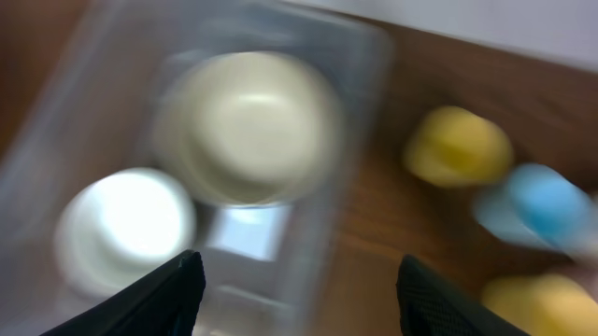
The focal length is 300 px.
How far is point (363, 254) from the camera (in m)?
0.38
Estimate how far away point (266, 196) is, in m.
0.38
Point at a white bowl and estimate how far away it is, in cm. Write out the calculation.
Pixel: (248, 138)
Opposite edges: (156, 128), (342, 128)
Span in the image = 342 - 156 = 186 px
Actual span ≈ 25.2 cm
Distance = focal length * actual span / span in the image = 300 * 25.2 / 186 = 40.6 cm
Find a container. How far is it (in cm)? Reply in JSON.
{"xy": [142, 38], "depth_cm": 44.0}
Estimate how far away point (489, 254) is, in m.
0.39
